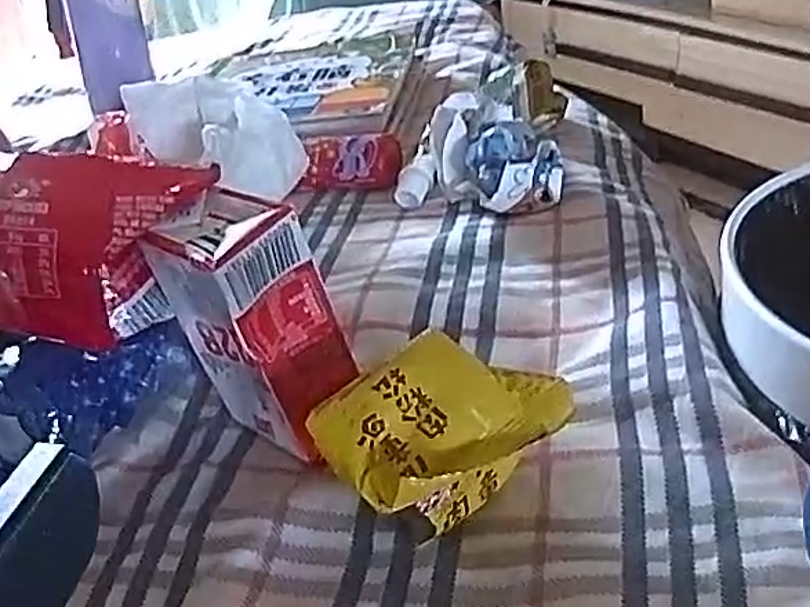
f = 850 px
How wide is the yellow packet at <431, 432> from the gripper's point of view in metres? 0.050
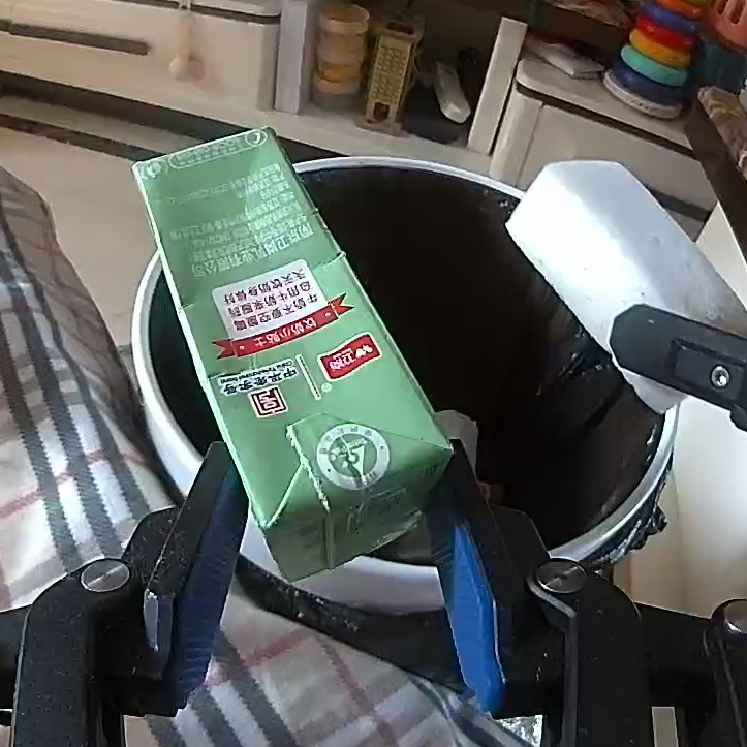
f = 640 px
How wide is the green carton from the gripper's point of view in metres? 0.032
